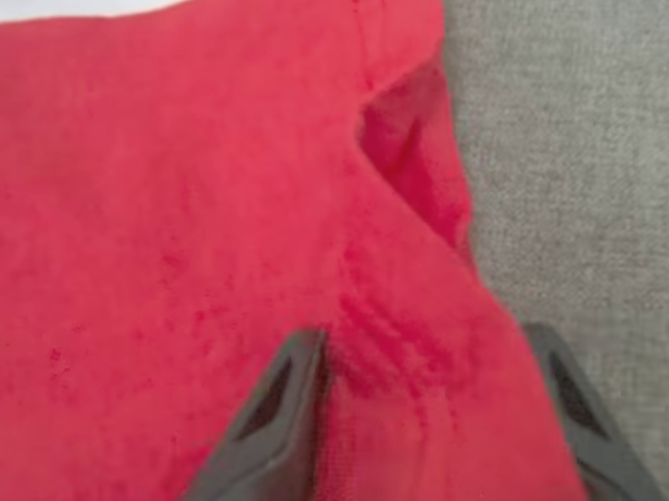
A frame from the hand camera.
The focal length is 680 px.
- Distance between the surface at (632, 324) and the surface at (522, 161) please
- 0.035 m.
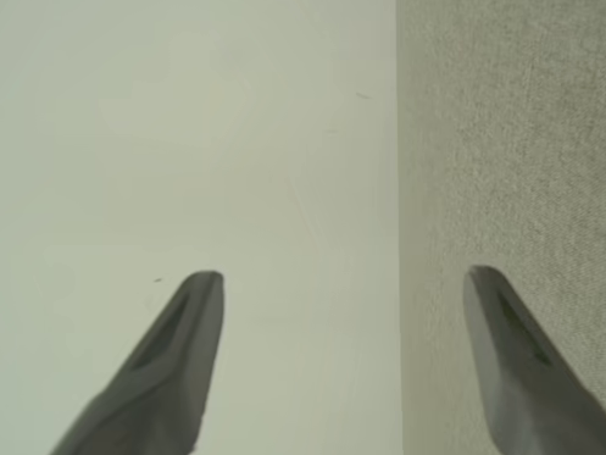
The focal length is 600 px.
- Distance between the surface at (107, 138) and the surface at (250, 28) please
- 0.145 m.
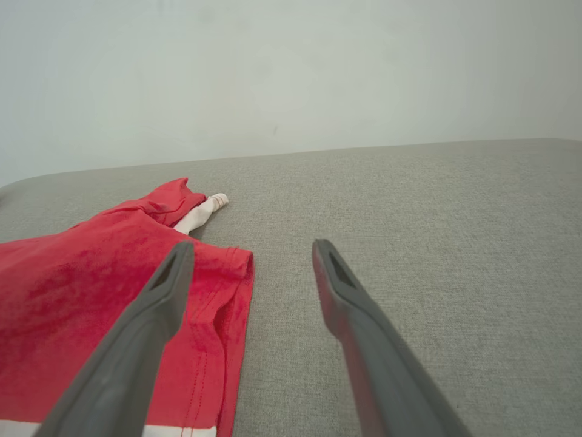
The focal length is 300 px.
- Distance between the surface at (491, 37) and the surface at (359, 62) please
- 0.207 m.
